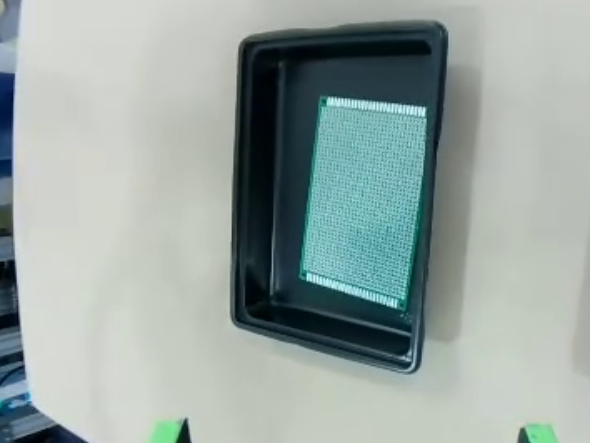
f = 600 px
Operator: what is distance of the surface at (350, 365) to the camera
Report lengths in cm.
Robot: 37.4 centimetres.
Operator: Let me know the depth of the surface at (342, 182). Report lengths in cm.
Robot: 36.6 centimetres.
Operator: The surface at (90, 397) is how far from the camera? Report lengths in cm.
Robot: 57.6 centimetres.
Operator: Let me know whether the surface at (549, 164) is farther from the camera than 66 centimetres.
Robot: No.
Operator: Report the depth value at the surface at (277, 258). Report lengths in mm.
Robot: 403 millimetres.
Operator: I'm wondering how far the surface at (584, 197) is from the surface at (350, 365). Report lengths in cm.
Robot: 18.1 centimetres.
